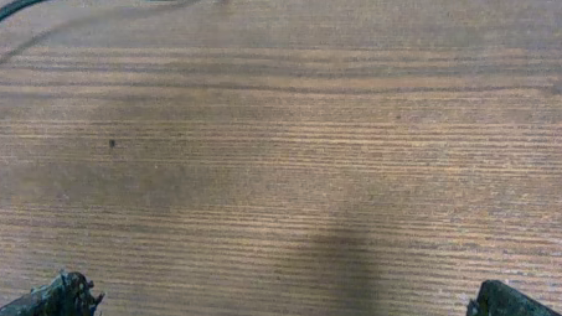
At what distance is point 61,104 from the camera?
20.8cm

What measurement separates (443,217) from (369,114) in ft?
0.183

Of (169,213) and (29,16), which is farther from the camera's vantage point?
(29,16)

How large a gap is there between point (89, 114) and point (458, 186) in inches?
6.89

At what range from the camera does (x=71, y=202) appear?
17.7 cm

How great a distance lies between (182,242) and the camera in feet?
0.527

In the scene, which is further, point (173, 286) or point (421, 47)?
point (421, 47)

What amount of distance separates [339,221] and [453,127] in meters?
0.066

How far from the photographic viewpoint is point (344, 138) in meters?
0.177

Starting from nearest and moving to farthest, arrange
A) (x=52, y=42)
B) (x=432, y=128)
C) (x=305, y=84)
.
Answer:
(x=432, y=128)
(x=305, y=84)
(x=52, y=42)

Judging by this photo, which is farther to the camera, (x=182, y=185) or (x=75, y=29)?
(x=75, y=29)

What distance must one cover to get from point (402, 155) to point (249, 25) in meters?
0.113

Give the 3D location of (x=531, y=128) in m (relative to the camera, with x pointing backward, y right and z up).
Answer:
(-0.168, 0.106, 0.013)

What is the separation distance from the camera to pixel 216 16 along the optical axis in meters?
0.230

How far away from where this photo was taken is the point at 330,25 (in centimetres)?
21.5

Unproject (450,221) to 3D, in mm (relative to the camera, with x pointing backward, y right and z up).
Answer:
(-152, 64, -24)

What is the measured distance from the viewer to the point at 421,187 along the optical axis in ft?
0.525

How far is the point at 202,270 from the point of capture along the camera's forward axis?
0.154 metres

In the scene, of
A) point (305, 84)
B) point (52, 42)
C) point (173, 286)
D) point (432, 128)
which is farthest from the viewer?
point (52, 42)

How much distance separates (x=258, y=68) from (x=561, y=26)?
0.152 m

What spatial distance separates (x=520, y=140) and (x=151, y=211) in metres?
0.156

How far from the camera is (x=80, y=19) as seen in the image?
24.5cm

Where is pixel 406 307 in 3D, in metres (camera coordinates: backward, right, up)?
(-0.138, 0.043, -0.051)
